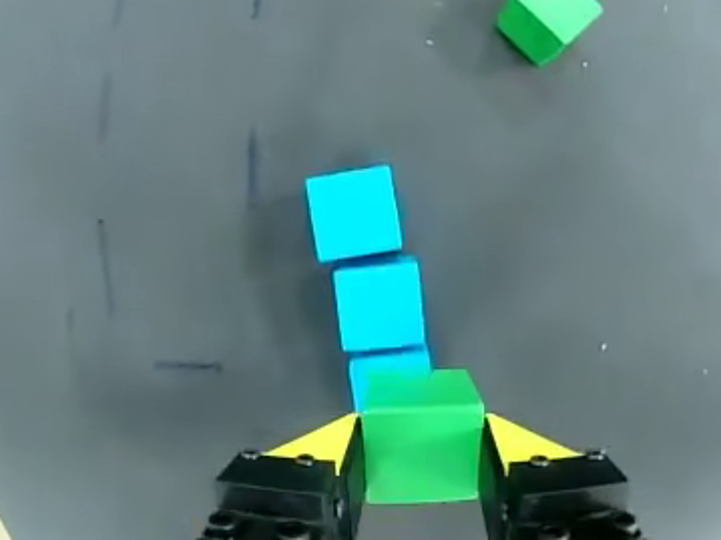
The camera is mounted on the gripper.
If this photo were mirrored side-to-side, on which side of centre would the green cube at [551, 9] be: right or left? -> left
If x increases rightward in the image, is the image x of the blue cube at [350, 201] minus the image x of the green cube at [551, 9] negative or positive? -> negative
